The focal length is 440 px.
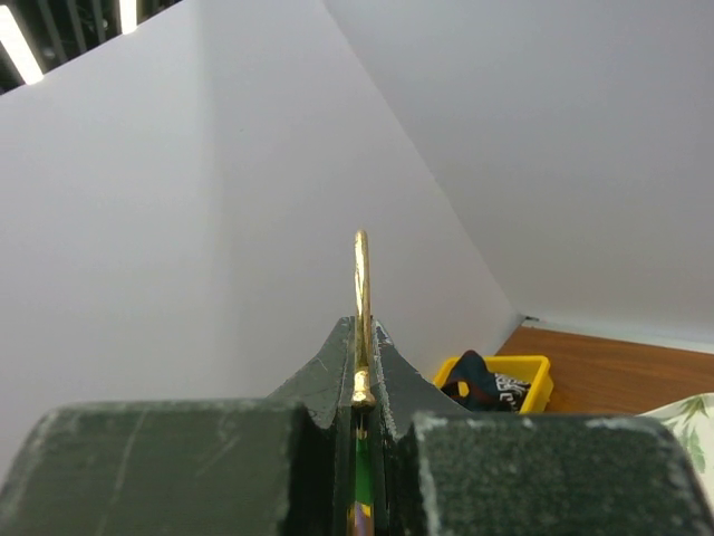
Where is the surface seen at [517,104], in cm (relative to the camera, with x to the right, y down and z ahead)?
(23.7, -26.6, 68.2)

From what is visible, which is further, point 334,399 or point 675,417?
point 675,417

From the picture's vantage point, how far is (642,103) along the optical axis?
55.2 centimetres

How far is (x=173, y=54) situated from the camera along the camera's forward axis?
71.6 centimetres

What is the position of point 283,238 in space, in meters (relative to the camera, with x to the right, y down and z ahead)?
(-0.150, -0.067, 0.805)

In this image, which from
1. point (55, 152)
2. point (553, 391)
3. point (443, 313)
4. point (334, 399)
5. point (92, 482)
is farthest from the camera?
point (443, 313)

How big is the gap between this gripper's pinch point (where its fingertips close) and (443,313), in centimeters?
84.2

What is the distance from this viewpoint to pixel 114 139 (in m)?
0.68

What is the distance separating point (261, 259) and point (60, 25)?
2.89 meters

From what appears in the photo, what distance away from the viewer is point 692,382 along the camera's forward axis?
0.66m

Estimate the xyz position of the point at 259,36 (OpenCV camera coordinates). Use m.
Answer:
(-0.190, -0.426, 0.777)

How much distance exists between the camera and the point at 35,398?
0.64m

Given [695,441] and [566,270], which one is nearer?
[695,441]

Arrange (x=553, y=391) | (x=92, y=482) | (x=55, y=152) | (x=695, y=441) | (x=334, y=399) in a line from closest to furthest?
(x=92, y=482), (x=334, y=399), (x=695, y=441), (x=55, y=152), (x=553, y=391)

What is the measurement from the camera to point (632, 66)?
0.53 meters

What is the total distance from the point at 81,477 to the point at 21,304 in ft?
2.52

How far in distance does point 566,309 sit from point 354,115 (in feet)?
1.96

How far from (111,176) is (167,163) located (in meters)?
0.09

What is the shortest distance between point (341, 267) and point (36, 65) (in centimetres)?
308.0

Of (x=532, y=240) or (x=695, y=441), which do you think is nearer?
(x=695, y=441)

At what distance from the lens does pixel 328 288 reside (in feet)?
2.77

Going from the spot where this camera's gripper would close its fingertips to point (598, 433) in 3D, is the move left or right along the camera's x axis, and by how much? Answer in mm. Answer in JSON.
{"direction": "right", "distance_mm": 19}

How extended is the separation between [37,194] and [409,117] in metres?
0.65

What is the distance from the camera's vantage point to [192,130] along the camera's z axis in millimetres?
732

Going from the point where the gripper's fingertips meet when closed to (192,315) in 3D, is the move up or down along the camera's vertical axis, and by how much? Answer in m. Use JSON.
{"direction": "down", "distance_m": 0.050}

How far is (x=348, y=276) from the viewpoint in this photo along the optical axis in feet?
2.83

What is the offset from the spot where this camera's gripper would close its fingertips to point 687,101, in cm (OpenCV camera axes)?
(38.4, -22.4, 36.6)
